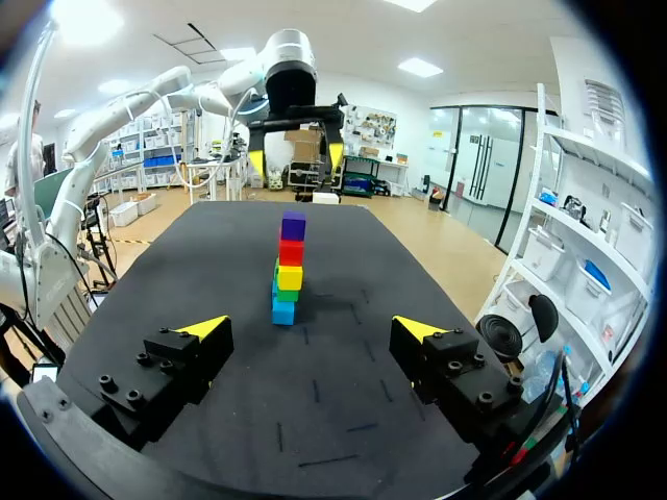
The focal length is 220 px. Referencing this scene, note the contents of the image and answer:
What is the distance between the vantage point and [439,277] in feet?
5.98

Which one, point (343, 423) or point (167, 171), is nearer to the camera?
point (343, 423)

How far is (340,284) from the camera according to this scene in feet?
1.34

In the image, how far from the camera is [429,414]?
17.7cm

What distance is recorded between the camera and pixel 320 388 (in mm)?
218

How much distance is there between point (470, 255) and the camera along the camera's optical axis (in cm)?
230.2

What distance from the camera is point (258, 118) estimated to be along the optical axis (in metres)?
0.38

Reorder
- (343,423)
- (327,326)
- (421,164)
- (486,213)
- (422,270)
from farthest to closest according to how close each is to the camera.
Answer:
(421,164) → (486,213) → (422,270) → (327,326) → (343,423)

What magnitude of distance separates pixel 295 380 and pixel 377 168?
15.206 feet

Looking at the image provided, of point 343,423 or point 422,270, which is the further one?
point 422,270

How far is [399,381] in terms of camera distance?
0.740 ft

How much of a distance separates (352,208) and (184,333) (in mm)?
807

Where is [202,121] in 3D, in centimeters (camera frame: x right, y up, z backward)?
(-238.4, 249.0, -355.5)

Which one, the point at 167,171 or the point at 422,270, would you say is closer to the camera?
the point at 422,270

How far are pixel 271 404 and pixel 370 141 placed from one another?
4.84m

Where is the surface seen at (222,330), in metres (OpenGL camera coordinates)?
(-0.047, -0.043, -0.094)

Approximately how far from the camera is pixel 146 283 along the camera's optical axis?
1.060ft

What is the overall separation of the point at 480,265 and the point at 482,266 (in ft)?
0.10

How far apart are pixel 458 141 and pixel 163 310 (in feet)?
15.96

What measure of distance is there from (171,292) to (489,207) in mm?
4103

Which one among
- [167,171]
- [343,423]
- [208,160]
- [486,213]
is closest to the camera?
[343,423]

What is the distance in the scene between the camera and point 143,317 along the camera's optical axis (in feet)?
0.83

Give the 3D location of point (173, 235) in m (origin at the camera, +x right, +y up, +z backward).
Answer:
(-0.393, 0.018, -0.502)
